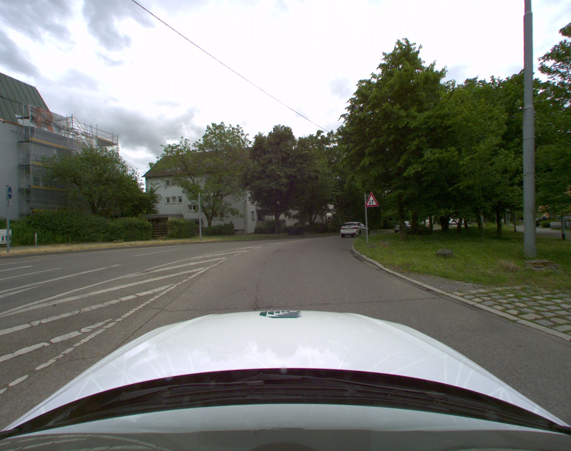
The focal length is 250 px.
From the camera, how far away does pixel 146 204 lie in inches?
1268

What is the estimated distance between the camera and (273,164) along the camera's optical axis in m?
23.1

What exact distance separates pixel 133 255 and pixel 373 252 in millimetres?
9912

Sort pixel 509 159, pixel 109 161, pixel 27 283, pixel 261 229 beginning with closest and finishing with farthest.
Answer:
1. pixel 27 283
2. pixel 509 159
3. pixel 109 161
4. pixel 261 229

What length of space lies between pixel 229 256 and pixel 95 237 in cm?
1673

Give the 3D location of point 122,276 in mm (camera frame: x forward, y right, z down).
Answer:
(6533, -4301, 1311)

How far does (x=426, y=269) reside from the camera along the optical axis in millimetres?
6960

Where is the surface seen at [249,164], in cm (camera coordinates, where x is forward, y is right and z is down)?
(2368, -344, -575)

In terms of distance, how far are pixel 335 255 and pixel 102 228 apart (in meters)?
19.9

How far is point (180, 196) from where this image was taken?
3983 centimetres

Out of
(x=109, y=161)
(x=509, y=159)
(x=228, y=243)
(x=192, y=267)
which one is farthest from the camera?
(x=109, y=161)

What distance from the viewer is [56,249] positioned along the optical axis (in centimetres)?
1220

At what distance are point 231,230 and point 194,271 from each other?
26.1m

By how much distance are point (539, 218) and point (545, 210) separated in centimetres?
73

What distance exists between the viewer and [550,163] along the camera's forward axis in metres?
8.22

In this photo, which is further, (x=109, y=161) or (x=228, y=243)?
(x=109, y=161)

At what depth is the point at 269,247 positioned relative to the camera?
1341cm

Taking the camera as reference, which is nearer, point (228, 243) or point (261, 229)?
point (228, 243)

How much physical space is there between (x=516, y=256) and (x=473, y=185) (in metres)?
6.95

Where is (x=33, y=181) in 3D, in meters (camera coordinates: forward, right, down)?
(20.39, -21.31, -3.66)

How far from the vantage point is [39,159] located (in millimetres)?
20866

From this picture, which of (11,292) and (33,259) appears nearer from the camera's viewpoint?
(11,292)

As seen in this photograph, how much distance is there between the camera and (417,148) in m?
12.4
